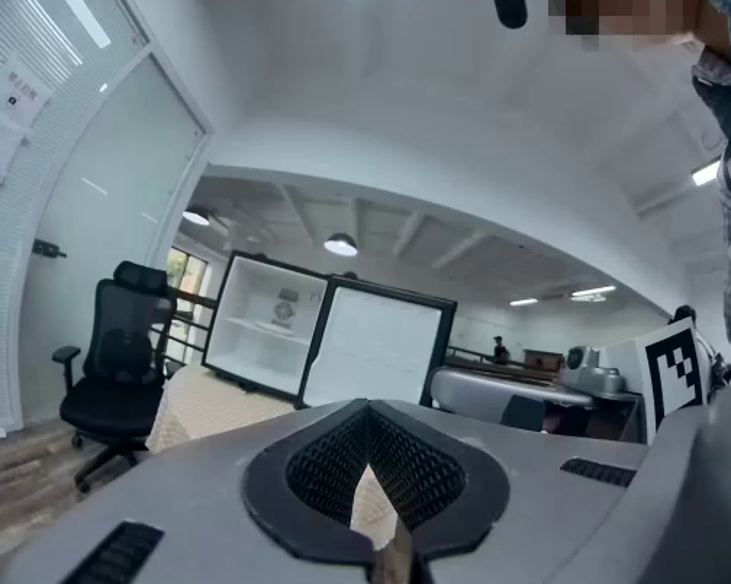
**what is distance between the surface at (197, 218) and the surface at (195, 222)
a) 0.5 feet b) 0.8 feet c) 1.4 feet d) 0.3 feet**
a

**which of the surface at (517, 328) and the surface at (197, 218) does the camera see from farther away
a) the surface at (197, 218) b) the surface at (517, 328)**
b

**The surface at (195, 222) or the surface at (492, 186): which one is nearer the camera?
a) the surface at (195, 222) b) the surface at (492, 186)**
b

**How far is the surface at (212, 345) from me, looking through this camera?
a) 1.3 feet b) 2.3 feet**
b

